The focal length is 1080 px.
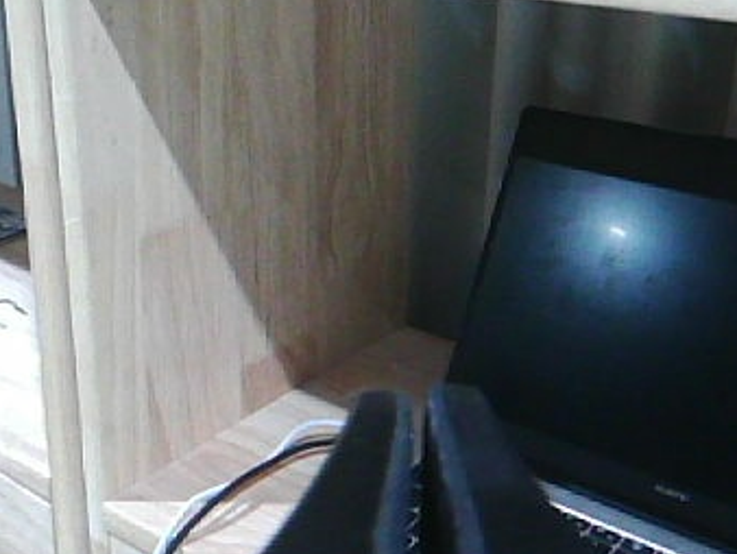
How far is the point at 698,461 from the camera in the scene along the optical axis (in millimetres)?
588

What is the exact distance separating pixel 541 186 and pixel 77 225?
10.83 inches

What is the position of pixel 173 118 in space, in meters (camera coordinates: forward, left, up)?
(0.601, 0.108, 0.088)

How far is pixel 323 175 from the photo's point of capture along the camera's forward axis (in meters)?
0.723

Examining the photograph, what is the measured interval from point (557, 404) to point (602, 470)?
1.77 inches

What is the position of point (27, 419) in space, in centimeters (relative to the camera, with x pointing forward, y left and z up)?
(72.0, 21.9, -9.1)

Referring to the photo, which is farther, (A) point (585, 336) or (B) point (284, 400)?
(B) point (284, 400)

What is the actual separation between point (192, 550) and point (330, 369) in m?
0.199

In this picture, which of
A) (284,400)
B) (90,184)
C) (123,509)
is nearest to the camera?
(90,184)

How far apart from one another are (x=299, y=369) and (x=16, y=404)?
0.614 ft

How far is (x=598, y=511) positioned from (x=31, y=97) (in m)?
0.376

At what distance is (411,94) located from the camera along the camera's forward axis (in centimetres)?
79.5

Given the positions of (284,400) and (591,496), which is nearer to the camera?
(591,496)

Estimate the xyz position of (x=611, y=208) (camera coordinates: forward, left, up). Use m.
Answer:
(0.636, -0.145, 0.041)

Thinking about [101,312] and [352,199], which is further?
[352,199]

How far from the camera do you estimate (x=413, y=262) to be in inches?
33.37

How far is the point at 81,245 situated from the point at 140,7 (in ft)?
0.423

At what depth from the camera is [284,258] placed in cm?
71.0

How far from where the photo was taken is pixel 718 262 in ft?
1.948

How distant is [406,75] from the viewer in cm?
78.3

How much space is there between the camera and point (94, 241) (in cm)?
58.1

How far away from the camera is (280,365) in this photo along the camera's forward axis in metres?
0.735

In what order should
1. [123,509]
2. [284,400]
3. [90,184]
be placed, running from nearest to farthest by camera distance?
[90,184]
[123,509]
[284,400]
